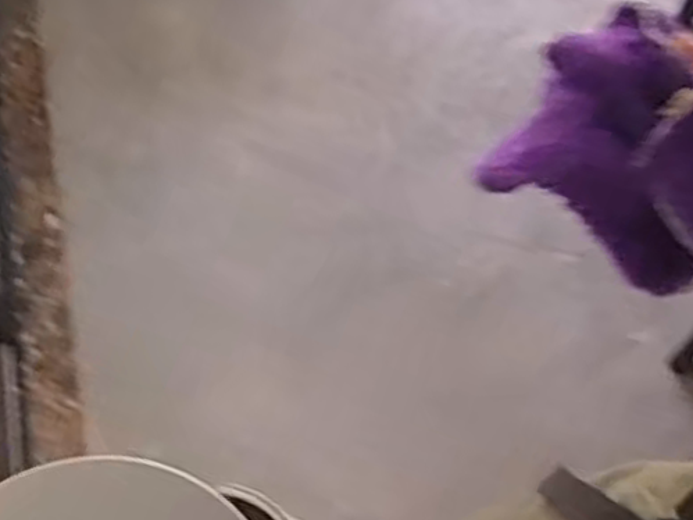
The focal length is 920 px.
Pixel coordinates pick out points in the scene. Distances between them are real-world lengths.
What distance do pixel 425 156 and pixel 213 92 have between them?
392mm

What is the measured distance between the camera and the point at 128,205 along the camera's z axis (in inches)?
60.46

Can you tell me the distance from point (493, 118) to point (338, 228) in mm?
309

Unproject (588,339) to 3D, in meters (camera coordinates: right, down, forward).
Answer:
(0.352, 0.117, 1.340)

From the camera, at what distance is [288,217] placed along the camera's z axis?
4.940 ft

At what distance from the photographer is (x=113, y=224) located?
151.3cm

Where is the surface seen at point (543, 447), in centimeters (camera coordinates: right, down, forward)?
(28.8, 27.3, 133.9)

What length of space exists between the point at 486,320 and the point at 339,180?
34.9 centimetres

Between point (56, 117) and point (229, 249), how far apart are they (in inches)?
15.86

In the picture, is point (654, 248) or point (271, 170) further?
point (271, 170)

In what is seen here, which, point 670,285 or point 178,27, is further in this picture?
point 178,27

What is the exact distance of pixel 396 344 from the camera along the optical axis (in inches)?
54.53

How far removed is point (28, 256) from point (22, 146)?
7.75 inches

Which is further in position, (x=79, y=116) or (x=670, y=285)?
(x=79, y=116)

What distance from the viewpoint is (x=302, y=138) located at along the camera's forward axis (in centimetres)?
156.1

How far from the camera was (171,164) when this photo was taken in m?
1.57

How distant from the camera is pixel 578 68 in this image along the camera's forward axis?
48.6 centimetres

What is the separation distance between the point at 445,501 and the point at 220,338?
413 mm

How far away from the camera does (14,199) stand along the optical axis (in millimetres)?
1538

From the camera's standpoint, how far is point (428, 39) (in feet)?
5.29

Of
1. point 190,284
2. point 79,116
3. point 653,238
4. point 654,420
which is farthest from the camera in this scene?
point 79,116

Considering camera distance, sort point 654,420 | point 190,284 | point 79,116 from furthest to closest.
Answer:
point 79,116, point 190,284, point 654,420

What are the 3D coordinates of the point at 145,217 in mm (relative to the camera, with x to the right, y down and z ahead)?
(-331, -69, 1524)
